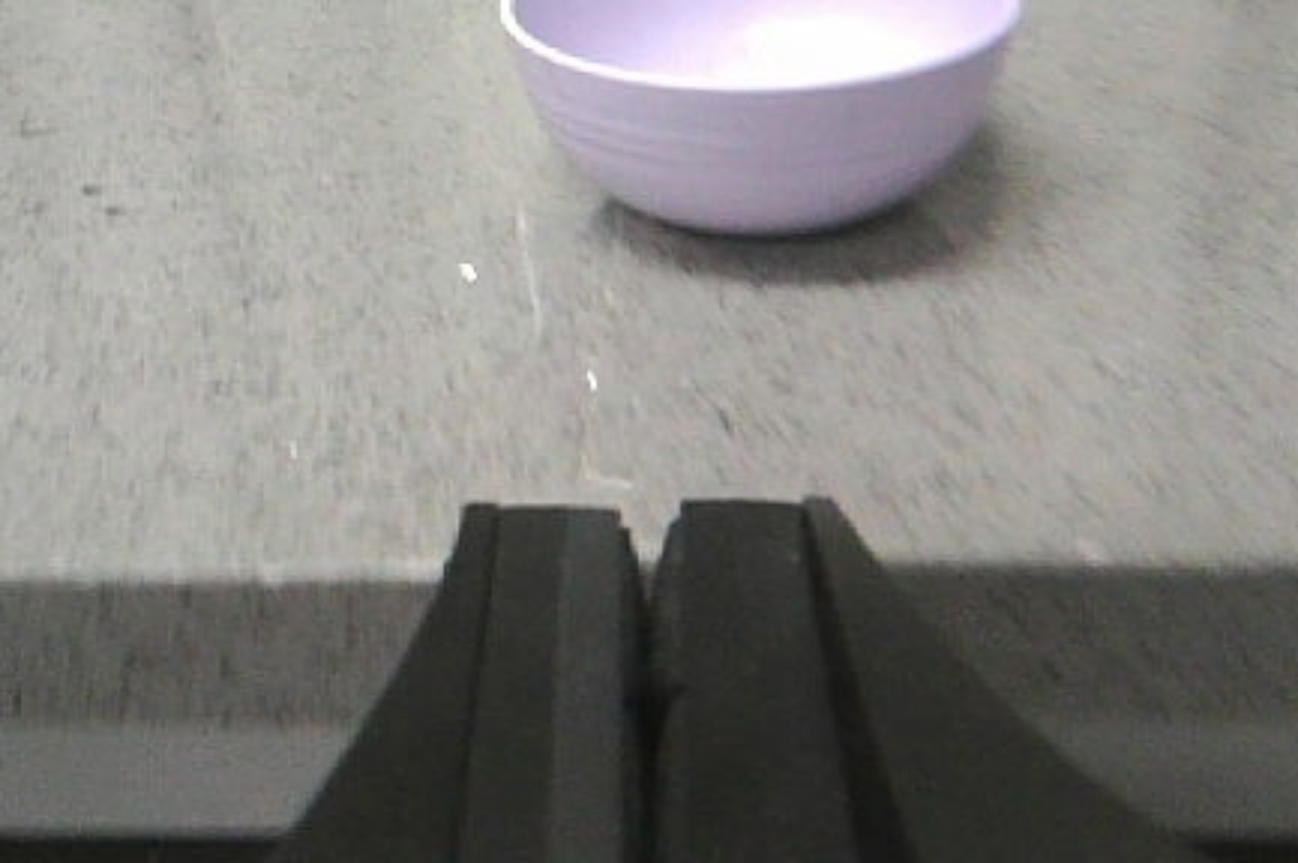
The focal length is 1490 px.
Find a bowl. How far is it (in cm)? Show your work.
Pixel: (729, 115)
Edges: (523, 76), (993, 76)
Size in the image = 993 - 523 = 470 px
Physical size ≈ 11.3 cm
Depth = focal length · physical size / size in the image = 1490 · 11.3 / 470 = 35.8 cm
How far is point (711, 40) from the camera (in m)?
0.444
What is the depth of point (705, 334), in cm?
34.9
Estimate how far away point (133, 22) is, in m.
0.569
